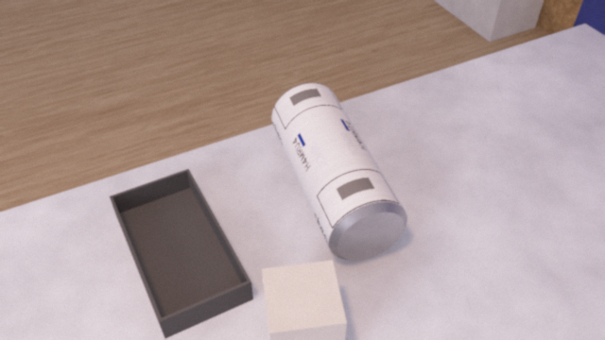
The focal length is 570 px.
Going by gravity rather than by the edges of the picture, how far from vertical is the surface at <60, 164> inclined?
90°
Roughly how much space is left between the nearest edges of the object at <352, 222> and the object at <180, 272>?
2 inches
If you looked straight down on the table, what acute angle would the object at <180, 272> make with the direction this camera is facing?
28°
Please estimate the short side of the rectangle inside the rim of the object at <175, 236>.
2 inches
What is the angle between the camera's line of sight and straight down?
45°
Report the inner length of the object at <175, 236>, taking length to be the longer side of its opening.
4 inches
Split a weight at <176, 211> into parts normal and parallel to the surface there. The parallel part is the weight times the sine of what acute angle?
0°
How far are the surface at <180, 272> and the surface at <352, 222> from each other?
5 inches
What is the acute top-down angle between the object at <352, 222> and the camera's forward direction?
19°
